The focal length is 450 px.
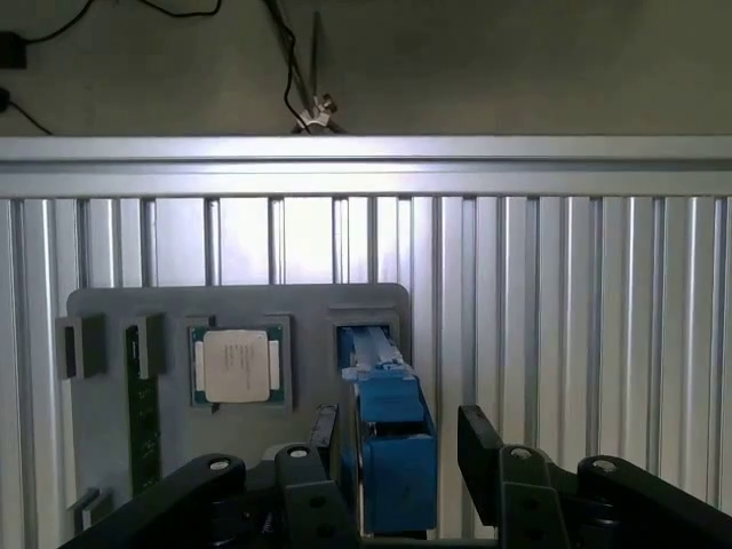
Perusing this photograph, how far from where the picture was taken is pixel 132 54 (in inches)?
42.43

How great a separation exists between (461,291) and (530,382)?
0.073 metres

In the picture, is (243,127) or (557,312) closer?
(557,312)

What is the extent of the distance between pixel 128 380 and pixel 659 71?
53.53 inches

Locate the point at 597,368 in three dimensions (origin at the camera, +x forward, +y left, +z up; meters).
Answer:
(0.283, -0.147, -0.056)

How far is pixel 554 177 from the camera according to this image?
0.278 meters

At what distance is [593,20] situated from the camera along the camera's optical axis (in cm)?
110.8

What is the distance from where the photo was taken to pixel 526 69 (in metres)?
1.103

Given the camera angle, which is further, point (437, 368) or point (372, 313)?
point (437, 368)

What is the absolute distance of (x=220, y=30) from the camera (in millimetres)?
1082

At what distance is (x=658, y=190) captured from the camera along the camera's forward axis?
0.280 m

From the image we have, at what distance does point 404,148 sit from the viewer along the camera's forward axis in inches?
10.81

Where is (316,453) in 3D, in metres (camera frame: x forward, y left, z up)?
(0.103, 0.011, -0.040)

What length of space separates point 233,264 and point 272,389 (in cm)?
7.9

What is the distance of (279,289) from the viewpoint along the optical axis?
0.888 feet

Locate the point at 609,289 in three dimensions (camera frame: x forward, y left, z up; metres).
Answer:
(0.282, -0.154, -0.006)

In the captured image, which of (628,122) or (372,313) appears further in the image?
(628,122)

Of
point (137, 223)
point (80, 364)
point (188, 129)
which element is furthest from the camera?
point (188, 129)

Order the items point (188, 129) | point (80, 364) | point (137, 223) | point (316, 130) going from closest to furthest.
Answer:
point (80, 364) → point (137, 223) → point (316, 130) → point (188, 129)

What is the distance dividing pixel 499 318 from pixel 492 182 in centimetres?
8.4

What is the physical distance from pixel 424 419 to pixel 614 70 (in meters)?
1.286

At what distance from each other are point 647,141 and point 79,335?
354mm

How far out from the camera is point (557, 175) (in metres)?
0.279
